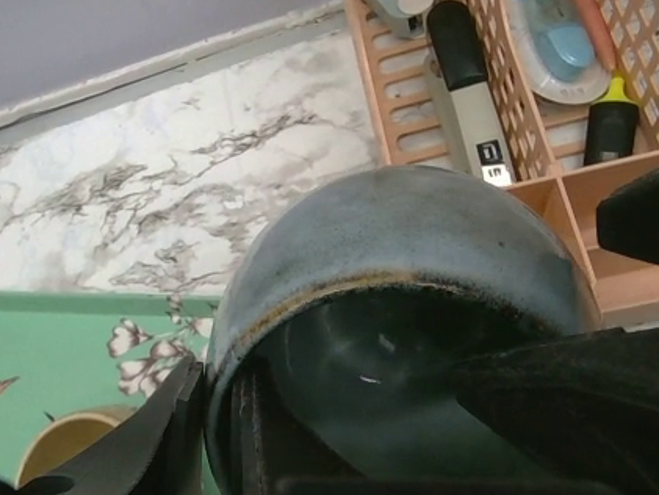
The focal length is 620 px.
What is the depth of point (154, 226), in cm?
48.0
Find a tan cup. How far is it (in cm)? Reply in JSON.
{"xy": [77, 431], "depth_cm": 34.9}
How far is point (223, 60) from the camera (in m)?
0.518
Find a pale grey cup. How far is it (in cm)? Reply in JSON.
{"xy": [399, 271], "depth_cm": 10.8}
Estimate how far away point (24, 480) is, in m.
0.338
